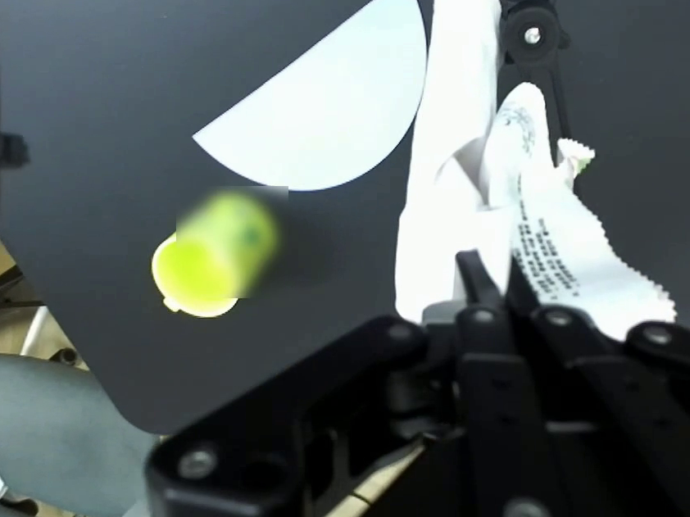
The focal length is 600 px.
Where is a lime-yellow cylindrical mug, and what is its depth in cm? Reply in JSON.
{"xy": [211, 260], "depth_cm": 56.7}
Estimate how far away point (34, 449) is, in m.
1.420
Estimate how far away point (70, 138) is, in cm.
62.8
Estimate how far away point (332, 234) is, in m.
0.614
